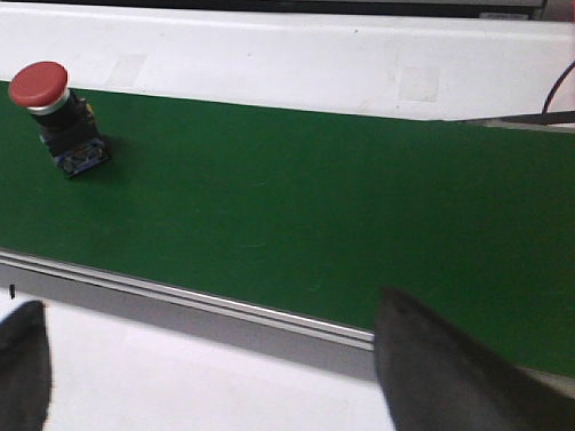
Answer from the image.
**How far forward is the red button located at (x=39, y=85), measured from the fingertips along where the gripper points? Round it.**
About 23 cm.

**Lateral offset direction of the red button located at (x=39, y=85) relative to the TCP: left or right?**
Left.

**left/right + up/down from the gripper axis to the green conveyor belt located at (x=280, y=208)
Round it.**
4 cm right; 6 cm down.

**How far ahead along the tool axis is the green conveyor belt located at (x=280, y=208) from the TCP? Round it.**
About 21 cm.

